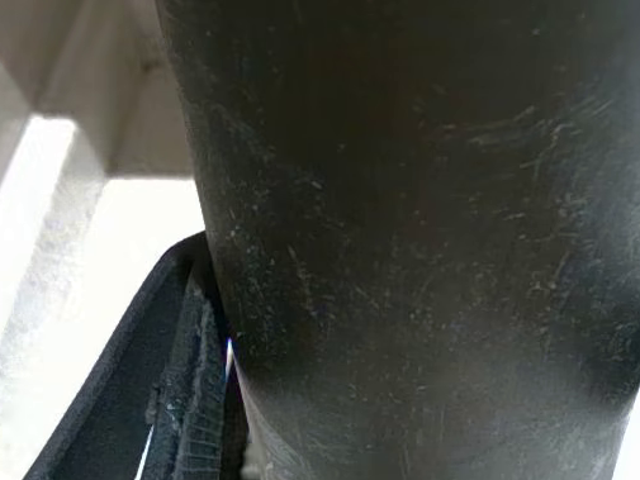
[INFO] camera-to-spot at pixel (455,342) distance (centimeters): 8.8
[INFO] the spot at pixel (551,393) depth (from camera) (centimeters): 9.5
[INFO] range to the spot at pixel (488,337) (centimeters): 8.8
